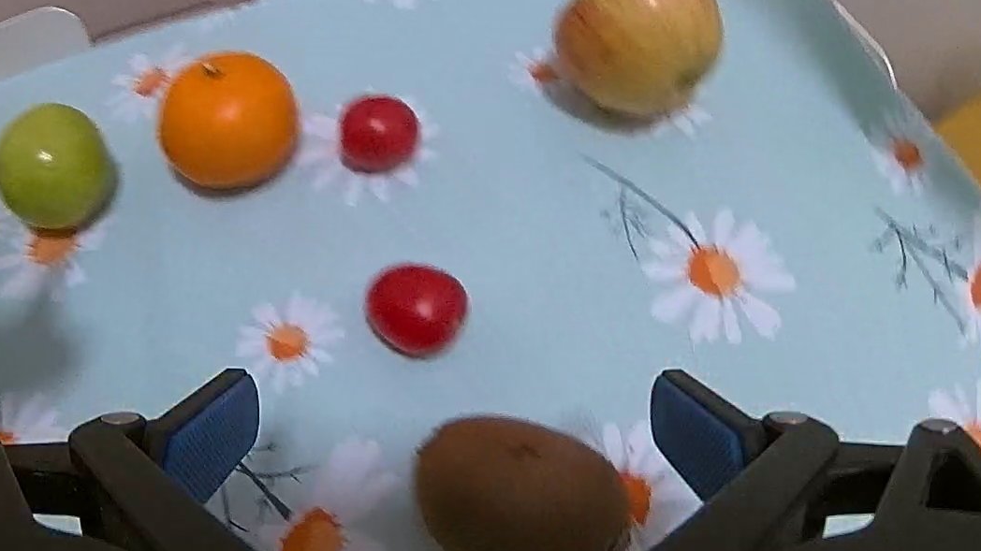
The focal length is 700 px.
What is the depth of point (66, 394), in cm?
23.4
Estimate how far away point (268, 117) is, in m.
0.27
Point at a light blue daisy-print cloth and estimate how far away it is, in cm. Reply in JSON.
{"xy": [785, 240], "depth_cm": 25.8}
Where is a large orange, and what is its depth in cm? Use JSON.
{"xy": [229, 118], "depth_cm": 26.2}
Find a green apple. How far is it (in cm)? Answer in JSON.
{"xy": [52, 164], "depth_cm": 25.5}
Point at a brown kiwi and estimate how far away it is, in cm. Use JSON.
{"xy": [510, 494], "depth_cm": 17.4}
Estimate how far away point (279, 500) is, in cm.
20.9
